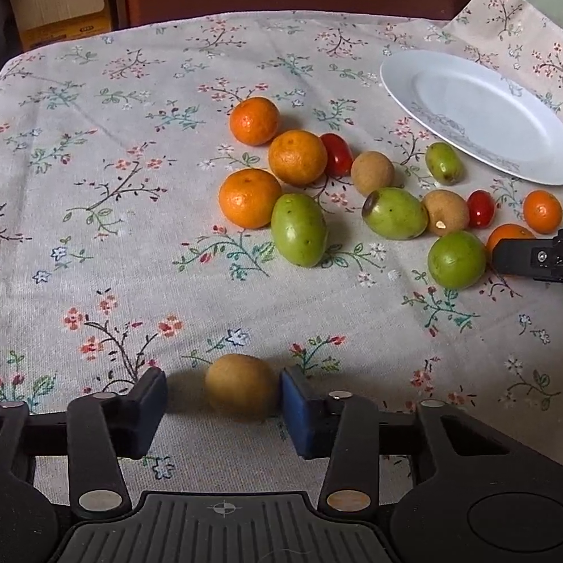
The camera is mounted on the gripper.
Looking at the picture, is the green fruit located at (298, 225) down or up from the white plate located at (481, 112)? Just say which. down
On the image's horizontal axis, does the white plate located at (481, 112) fall left or right of the green fruit located at (298, 225)? right
in this photo, which way does the white plate located at (481, 112) have to slide to end up at the tan round fruit located at (242, 386): right or left? left
Estimate the width of the green fruit located at (298, 225): is it below 1 centimeter? Answer yes or no. No
